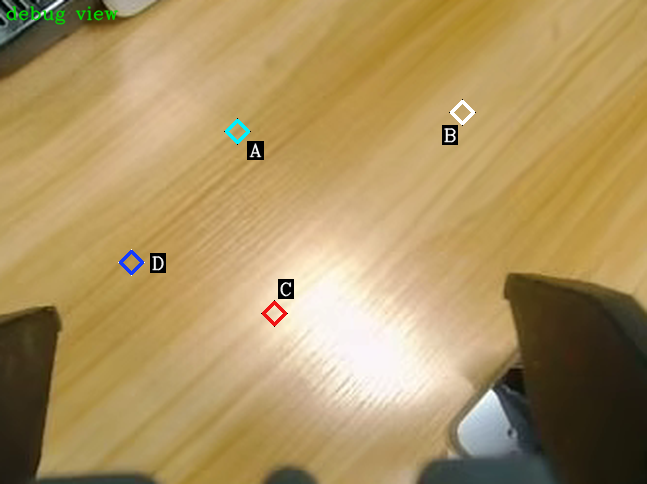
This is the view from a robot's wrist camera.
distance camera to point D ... 11.2 in
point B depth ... 14.5 in
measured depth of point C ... 11.8 in
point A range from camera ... 12.6 in
